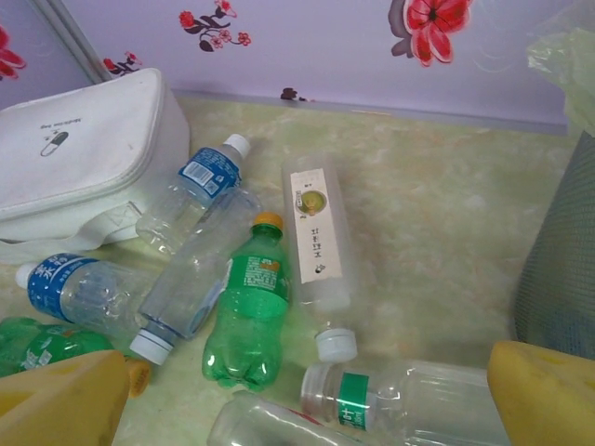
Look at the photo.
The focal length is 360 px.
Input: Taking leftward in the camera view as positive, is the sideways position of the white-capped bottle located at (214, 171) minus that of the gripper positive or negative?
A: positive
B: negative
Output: A
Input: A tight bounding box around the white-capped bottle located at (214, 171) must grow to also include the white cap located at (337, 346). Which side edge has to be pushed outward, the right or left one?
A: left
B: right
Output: B
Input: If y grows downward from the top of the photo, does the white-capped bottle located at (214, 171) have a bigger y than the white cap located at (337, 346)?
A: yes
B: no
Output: B
